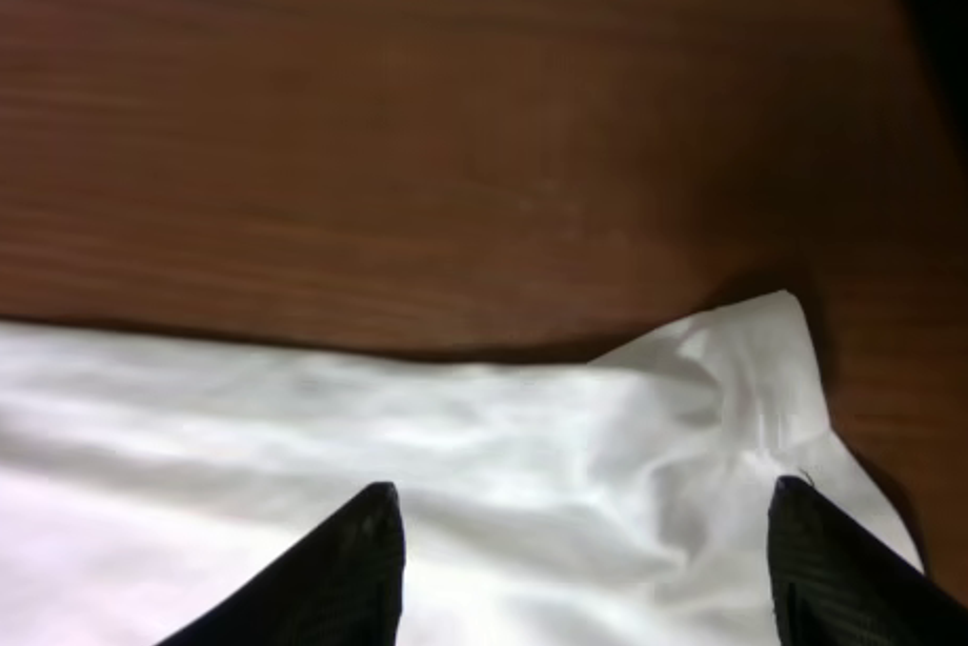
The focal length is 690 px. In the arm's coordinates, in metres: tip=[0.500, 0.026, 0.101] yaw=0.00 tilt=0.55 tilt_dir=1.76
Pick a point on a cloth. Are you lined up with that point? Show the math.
Cloth: pixel (579, 520)
Spot straight below the gripper: (622, 452)
Offset right in the image: about -0.013 m
Offset up in the image: about -0.021 m
Image right, in the arm's axes = (cos(yaw), sin(yaw)) = (cos(0.00), sin(0.00)) = (1.000, 0.000)
Image up, in the arm's axes = (-sin(yaw), cos(yaw)) = (0.000, 1.000)
Move = offset right * image right + offset up * image up = -0.013 * (1.000, 0.000) + (-0.021) * (0.000, 1.000) = (-0.013, -0.021) m
New position = tip + move = (0.500, 0.026) + (-0.013, -0.021) = (0.487, 0.005) m
Distance to move = sqrt((-0.013)^2 + (-0.021)^2) = 0.025 m
Lined up (within 0.02 m)? 0.025 >= 0.02, so no
